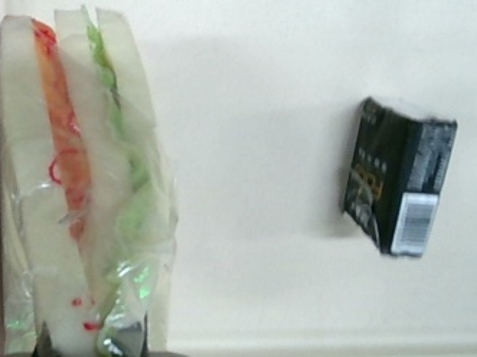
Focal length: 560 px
> In camera depth, does carrying the small dark box at pixel (x=399, y=174) to the sandwich take it farther from the lens or closer to the lens?
closer
> Compared with the sandwich, which side is the small dark box at pixel (x=399, y=174) on in the image, left or right?
right
> i need to know: does the tray at pixel (x=307, y=6) go farther from the camera or closer to the camera when it's moved to the sandwich?
closer
> Seen from the wrist camera, is moving the tray at pixel (x=307, y=6) toward the small dark box at pixel (x=399, y=174) a move to the right or to the left?
right
> Compared with the tray at pixel (x=307, y=6), is the small dark box at pixel (x=399, y=174) down or up in the picture?
down
> With fingers that open to 0.04 m, is the small dark box at pixel (x=399, y=174) too wide for the gripper to close around it?
yes
> The sandwich doesn't move. Which direction in the frame, up or down, does the tray at pixel (x=307, y=6) have to travel to reach it?
down
